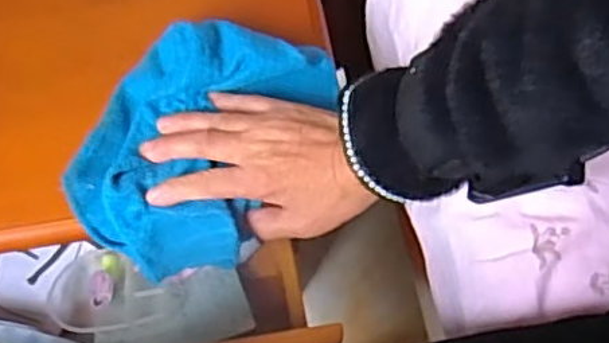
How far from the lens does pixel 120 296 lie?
0.676 meters

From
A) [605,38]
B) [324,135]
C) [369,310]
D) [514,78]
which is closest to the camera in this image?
[605,38]

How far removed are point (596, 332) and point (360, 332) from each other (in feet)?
1.844

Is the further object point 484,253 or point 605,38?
point 484,253

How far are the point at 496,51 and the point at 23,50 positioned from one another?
376 millimetres

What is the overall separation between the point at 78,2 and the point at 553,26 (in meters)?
0.392

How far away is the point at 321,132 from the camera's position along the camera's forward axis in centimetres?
48.9

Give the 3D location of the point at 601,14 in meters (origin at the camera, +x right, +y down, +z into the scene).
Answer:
(0.116, -0.062, 0.309)

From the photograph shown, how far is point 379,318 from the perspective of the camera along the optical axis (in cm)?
100.1

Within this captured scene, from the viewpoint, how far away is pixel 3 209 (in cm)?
51.2

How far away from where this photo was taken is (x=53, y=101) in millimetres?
555

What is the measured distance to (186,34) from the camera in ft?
1.714

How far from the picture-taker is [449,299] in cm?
54.2

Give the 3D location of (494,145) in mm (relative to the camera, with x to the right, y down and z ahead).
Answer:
(93, -13, 382)

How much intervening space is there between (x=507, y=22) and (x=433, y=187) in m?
0.124

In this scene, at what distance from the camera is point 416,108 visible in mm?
411

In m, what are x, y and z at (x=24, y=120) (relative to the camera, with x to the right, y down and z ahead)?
(-0.209, -0.038, 0.547)

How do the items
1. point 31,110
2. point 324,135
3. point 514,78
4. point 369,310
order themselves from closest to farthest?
point 514,78
point 324,135
point 31,110
point 369,310

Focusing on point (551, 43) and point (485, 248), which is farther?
point (485, 248)

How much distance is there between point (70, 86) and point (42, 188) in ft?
0.284

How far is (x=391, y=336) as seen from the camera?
3.282 feet

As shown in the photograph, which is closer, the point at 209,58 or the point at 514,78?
the point at 514,78

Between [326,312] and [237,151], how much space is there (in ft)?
1.754
